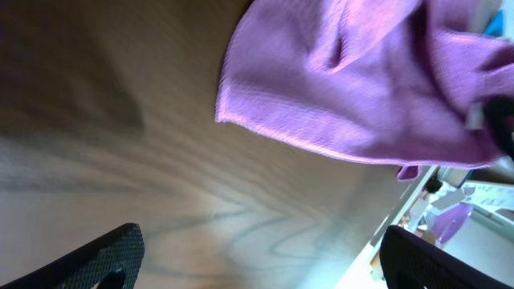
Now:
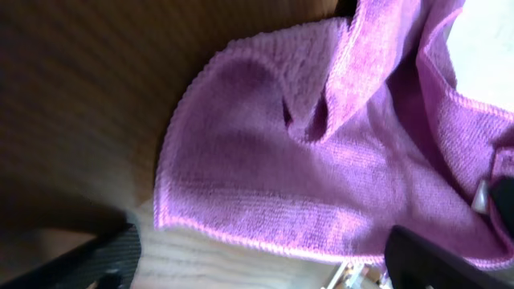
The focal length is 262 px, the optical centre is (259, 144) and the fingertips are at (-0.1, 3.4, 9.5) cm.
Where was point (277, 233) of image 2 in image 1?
[299, 131]
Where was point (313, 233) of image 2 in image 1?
[325, 135]
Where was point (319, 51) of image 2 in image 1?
out of view
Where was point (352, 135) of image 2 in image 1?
[363, 70]
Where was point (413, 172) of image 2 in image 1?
[414, 101]
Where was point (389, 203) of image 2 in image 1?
[391, 124]
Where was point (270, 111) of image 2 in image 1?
[296, 45]
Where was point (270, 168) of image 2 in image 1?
[294, 87]
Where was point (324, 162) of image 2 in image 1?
[338, 90]
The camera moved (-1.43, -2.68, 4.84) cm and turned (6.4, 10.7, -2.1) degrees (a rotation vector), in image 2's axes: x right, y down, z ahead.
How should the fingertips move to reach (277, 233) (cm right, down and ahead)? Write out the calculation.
In image 1: (299, 131)
Lens distortion: small
With the camera's turn undone = (299, 131) rotated by (-6.4, -10.7, 2.1) degrees = (250, 161)
Disparity in y = 161 - 233 = -72 px
Pixels from centre = 161 - 144 = 17 px
Depth = (focal length × move down - pixels from centre × move ahead) / disparity = (262 × (-2.68) - 17 × 4.84) / (-72) = (-702.16 - 82.28) / (-72) = -784.44 / (-72) = 10.9 cm
Right of the camera = (x - centre x) × depth / focal length = (277 - 259) × 10.9 / 262 = 0.7 cm
Down from the camera = (y - centre y) × depth / focal length = (233 - 144) × 10.9 / 262 = 3.7 cm
Offset = (right, down, depth) - fingertips = (0.7, 3.7, 10.9) - (-0.1, 3.4, 9.5) = (0.8, 0.3, 1.4) cm
Would the fingertips close on that exact spot? maybe
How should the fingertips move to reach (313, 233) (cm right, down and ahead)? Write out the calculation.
In image 1: (325, 135)
Lens distortion: small
With the camera's turn undone = (325, 135) rotated by (-6.4, -10.7, 2.1) degrees = (275, 166)
Disparity in y = 166 - 233 = -67 px
Pixels from centre = 166 - 144 = 22 px
Depth = (focal length × move down - pixels from centre × move ahead) / disparity = (262 × (-2.68) - 22 × 4.84) / (-67) = (-702.16 - 106.48) / (-67) = -808.64 / (-67) = 12.1 cm
Right of the camera = (x - centre x) × depth / focal length = (313 - 259) × 12.1 / 262 = 2.5 cm
Down from the camera = (y - centre y) × depth / focal length = (233 - 144) × 12.1 / 262 = 4.1 cm
Offset = (right, down, depth) - fingertips = (2.5, 4.1, 12.1) - (-0.1, 3.4, 9.5) = (2.6, 0.7, 2.6) cm
Would the fingertips close on that exact spot? no
